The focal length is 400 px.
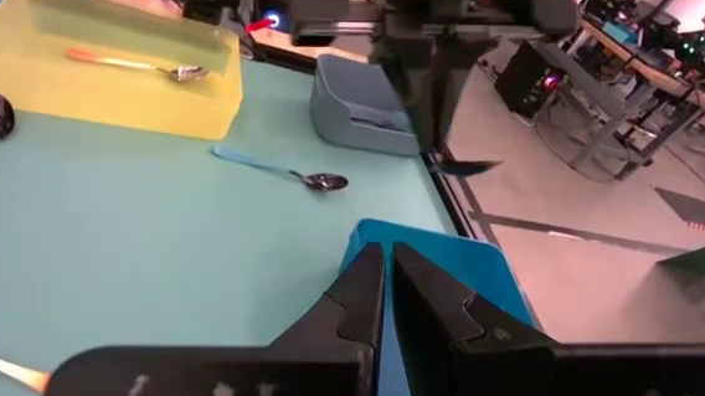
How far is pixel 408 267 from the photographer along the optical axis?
8.8 centimetres

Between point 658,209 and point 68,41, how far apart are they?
3.867 m

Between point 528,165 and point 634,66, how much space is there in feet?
3.231

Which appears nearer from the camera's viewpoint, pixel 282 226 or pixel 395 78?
pixel 395 78

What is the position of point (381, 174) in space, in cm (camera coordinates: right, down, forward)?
(4.3, -3.5, 59.5)

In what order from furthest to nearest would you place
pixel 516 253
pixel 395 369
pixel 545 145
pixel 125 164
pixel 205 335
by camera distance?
pixel 545 145, pixel 516 253, pixel 125 164, pixel 395 369, pixel 205 335

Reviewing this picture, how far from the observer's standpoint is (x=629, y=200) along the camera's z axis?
10.060 feet

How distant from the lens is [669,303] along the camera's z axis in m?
2.254

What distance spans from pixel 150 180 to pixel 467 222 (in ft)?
1.320

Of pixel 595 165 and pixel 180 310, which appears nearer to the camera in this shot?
pixel 180 310

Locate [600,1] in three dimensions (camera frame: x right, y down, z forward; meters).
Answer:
(2.060, -1.630, 3.284)

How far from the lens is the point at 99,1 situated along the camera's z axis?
21.23 inches

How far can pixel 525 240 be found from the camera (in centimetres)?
215.4

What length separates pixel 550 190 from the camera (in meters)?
2.687

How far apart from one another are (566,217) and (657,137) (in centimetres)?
138.3

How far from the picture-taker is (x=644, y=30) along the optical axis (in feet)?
9.953

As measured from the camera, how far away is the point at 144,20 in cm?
56.6

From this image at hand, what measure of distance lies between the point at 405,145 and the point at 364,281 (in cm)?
56.0

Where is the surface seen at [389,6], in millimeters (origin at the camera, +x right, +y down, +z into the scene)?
(23, -118, 248)

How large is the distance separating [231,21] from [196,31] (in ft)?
0.243

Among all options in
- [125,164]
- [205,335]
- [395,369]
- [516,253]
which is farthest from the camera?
[516,253]

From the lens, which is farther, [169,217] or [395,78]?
[169,217]

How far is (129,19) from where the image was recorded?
56.1 cm
